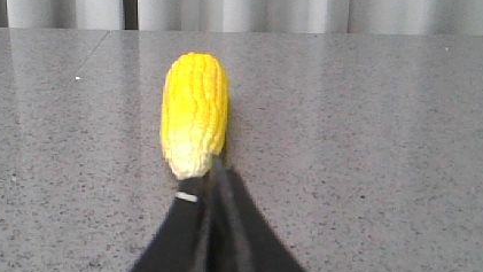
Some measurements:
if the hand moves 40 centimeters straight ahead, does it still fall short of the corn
no
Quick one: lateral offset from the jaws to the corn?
0.9 centimeters left
